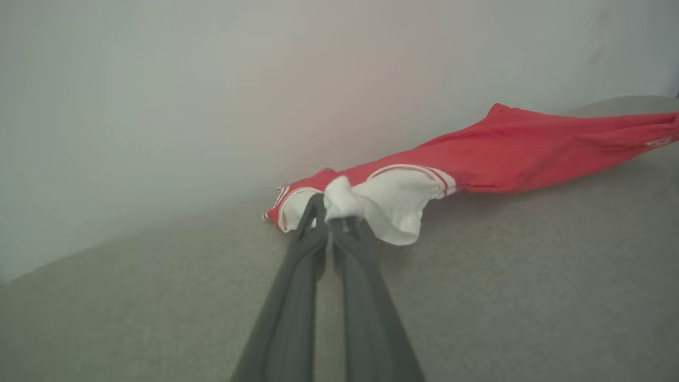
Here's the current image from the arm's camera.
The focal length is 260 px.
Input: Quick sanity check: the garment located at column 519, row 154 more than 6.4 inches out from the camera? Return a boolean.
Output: True
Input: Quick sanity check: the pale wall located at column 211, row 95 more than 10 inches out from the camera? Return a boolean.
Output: True
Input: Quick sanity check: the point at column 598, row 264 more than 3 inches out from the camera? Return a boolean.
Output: True
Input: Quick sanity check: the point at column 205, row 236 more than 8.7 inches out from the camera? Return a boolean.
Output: True
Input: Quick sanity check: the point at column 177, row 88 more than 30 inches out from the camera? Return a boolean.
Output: False
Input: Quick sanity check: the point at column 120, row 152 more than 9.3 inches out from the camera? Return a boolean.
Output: True
